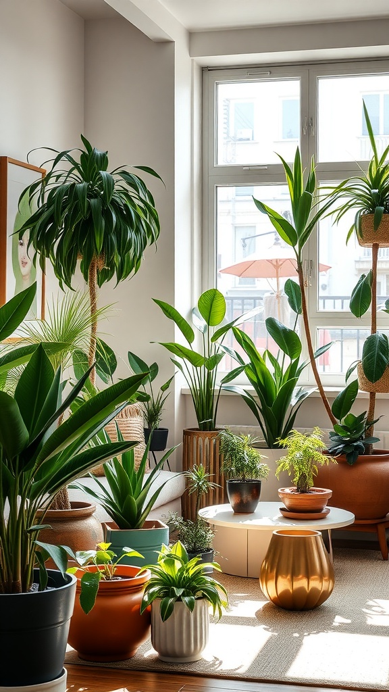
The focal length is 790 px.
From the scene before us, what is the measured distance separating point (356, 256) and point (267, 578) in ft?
8.42

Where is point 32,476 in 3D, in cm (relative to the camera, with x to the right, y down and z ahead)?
(-43, 35, 210)

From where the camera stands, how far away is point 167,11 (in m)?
4.84

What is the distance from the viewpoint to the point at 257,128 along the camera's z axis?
17.7 feet

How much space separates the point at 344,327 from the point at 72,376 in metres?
1.79

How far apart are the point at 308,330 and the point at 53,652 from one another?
10.0 ft

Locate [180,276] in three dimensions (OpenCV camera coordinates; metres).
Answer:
(-0.09, -0.45, 5.16)

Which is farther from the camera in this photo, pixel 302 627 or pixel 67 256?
pixel 67 256

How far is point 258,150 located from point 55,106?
1.41 m

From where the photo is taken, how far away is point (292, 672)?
2699 millimetres

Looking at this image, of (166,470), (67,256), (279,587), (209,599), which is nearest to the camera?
(209,599)

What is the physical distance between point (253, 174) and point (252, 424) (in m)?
1.69

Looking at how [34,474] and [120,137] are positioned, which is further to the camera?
[120,137]

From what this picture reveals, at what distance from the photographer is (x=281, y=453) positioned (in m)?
4.63

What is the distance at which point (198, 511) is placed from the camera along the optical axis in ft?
13.4

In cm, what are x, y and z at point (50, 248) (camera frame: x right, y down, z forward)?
(-73, -49, 399)

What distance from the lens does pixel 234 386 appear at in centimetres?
495

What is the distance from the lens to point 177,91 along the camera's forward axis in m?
5.09

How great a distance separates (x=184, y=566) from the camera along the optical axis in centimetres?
285

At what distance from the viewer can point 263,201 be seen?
541 centimetres

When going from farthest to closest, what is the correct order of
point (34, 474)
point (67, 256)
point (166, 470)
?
point (166, 470), point (67, 256), point (34, 474)

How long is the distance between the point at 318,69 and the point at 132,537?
11.5 ft

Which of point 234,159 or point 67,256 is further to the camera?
point 234,159
